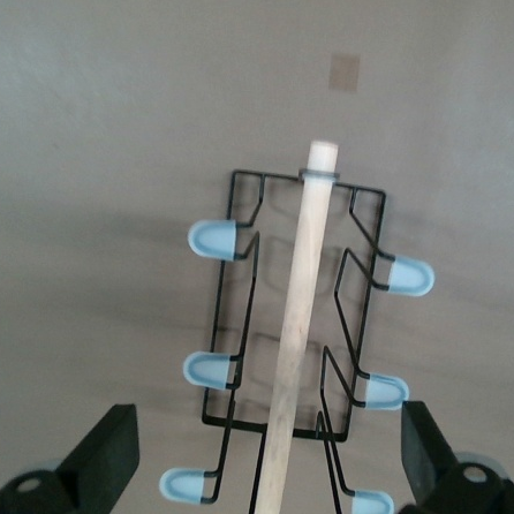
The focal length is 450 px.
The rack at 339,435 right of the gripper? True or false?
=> True.
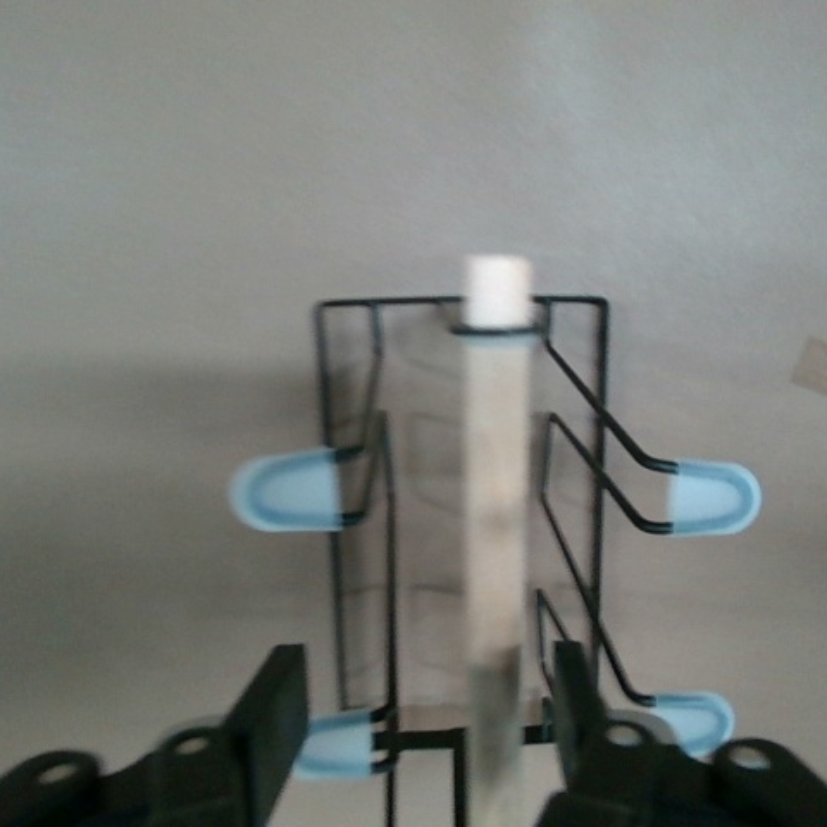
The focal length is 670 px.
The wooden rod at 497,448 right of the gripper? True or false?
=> True.
